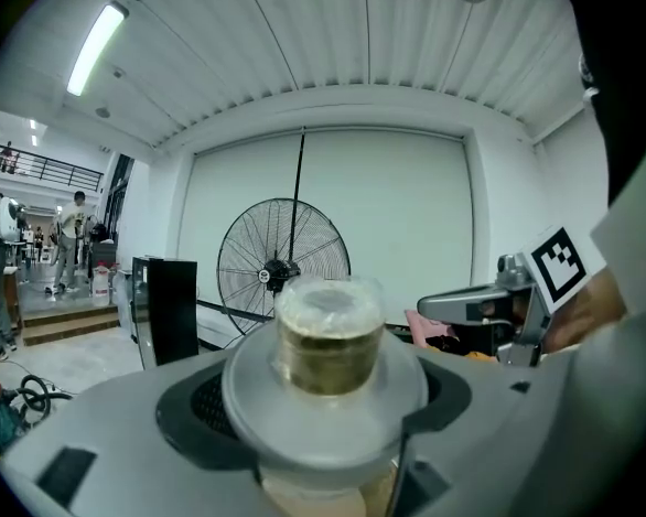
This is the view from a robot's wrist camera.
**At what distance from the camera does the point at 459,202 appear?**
1.33 m.

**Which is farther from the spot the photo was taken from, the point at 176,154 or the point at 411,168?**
The point at 176,154.

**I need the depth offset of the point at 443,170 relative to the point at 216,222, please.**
-0.46 m.

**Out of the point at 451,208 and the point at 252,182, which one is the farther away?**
The point at 252,182.

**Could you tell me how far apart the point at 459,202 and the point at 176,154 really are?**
3.73 m.

